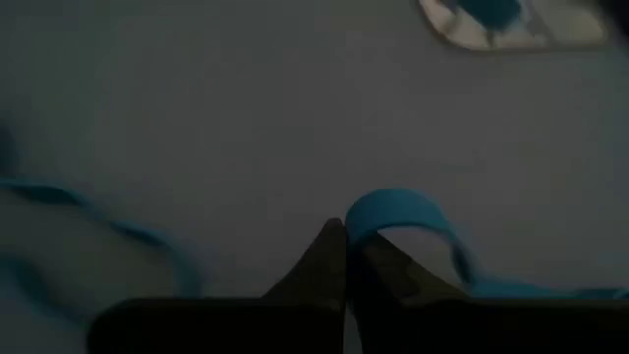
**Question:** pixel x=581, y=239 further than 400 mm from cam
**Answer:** No.

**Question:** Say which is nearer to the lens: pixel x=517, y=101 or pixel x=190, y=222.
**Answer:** Pixel x=190, y=222.

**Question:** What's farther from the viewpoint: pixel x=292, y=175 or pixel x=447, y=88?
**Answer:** Pixel x=447, y=88.

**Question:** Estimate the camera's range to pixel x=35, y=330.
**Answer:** 116 mm.

